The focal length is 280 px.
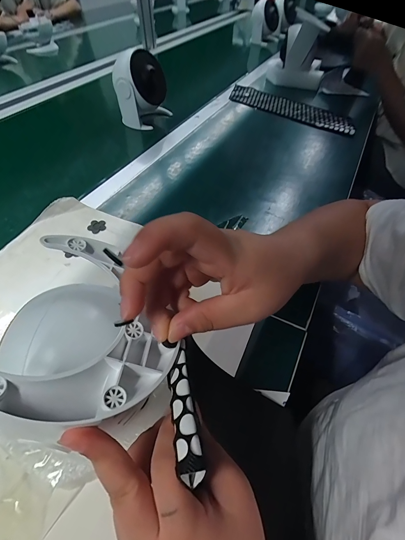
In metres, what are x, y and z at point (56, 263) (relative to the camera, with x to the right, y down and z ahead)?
(-0.192, -0.009, 0.371)

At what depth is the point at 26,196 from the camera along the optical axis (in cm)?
47.2

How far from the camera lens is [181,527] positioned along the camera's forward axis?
135 mm

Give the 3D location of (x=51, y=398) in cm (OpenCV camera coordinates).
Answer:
(-7.8, 6.6, 14.6)

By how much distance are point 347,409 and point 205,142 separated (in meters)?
0.54

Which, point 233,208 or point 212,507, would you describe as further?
point 233,208

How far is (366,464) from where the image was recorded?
207 millimetres

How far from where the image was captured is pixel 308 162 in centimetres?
54.2

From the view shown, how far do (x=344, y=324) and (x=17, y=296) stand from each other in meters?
0.52

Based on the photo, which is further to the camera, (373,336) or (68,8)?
(68,8)

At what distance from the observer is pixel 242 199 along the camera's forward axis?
1.510 feet

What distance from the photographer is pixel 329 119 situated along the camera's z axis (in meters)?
0.64

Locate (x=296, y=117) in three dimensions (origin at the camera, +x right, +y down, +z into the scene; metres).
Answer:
(0.225, -0.364, 0.673)

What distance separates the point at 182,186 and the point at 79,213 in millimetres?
174

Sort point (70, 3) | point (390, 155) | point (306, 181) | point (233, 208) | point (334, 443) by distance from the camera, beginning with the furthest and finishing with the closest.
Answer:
1. point (70, 3)
2. point (390, 155)
3. point (306, 181)
4. point (233, 208)
5. point (334, 443)

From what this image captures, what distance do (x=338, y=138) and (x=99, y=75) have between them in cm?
52.9

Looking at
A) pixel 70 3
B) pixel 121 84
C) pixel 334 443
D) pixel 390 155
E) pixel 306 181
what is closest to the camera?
pixel 334 443

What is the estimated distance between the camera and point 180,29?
1817 mm

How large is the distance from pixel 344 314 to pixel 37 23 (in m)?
1.41

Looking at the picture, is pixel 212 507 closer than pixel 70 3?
Yes

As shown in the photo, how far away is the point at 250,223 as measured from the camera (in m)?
0.43

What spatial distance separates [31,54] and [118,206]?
1.09 metres

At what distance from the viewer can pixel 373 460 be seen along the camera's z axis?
8.03 inches
